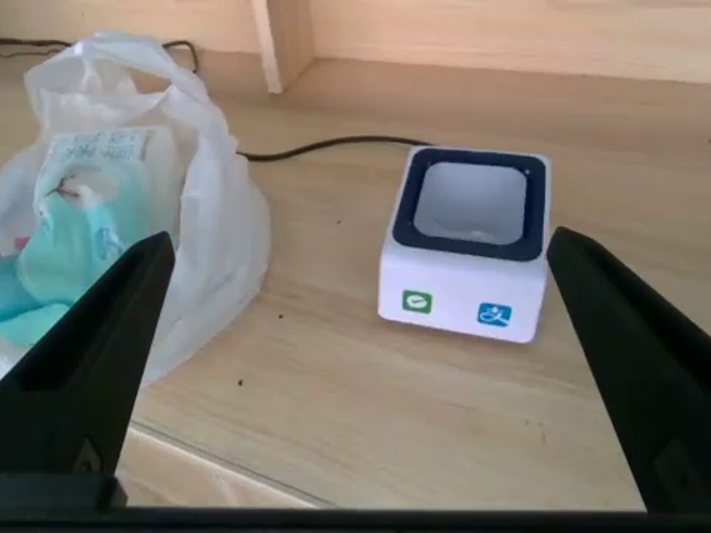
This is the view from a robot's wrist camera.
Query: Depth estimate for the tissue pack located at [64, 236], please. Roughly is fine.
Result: 28 centimeters
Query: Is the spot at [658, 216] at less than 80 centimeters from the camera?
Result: yes
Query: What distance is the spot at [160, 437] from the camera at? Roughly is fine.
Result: 28 centimeters
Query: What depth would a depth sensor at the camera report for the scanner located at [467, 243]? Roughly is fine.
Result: 28 centimeters
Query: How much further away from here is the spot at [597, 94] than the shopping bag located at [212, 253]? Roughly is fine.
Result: 23 centimeters
